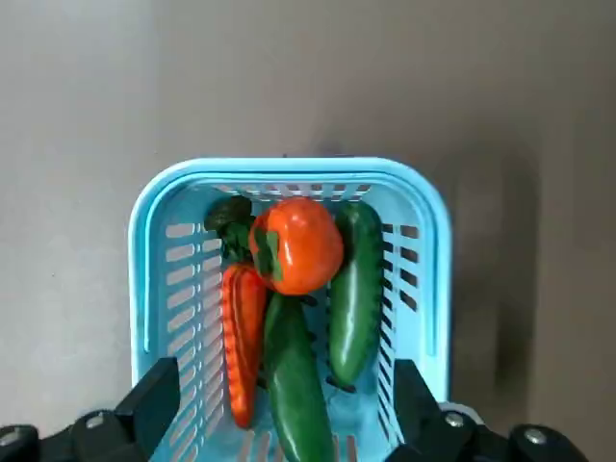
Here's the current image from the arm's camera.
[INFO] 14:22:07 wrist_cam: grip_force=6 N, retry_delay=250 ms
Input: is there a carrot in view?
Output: Yes, there is.
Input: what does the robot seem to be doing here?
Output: It seems to be picking or placing vegetables in a container.
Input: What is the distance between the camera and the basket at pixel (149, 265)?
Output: About 9.3 inches
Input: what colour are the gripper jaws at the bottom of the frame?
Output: Black
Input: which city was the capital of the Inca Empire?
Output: Cusco was the capital of the Inca Empire.
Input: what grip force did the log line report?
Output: 6 N
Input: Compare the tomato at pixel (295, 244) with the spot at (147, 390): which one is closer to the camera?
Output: The spot at (147, 390)
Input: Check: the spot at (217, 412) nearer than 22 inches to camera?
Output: Yes
